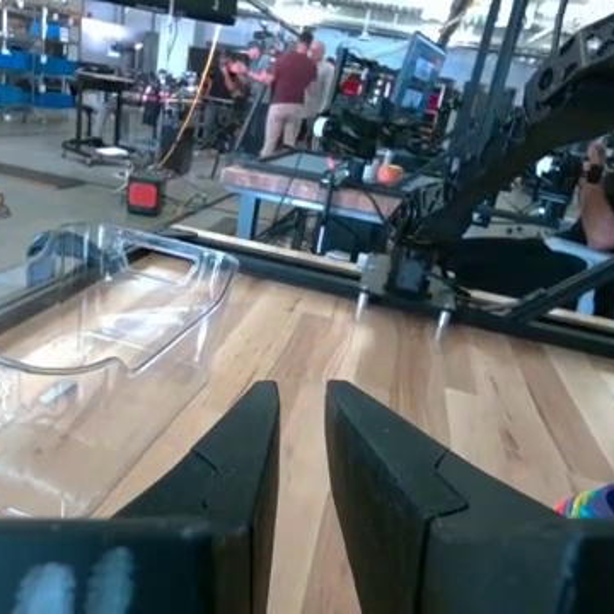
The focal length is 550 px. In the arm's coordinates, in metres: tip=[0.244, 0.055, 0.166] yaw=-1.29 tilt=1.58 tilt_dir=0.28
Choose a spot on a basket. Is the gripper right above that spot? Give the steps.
Basket: at (23, 399)
Where the gripper would land: below the picture
Error right in the picture ≈ -0.116 m
Error up in the picture ≈ 0.154 m
Picture right, in the arm's axes = (cos(yaw), sin(yaw)) = (cos(-1.29), sin(-1.29)) = (0.277, -0.961)
Picture up, in the arm's axes = (-sin(yaw), cos(yaw)) = (0.961, 0.277)
Move = error right * picture right + error up * picture up = -0.116 * (0.277, -0.961) + 0.154 * (0.961, 0.277) = (0.116, 0.154) m
New position = tip + move = (0.244, 0.055) + (0.116, 0.154) = (0.360, 0.209) m
Distance to move = sqrt(0.116^2 + 0.154^2) = 0.193 m
Lined up (within 0.02 m)? 0.193 >= 0.02, so no
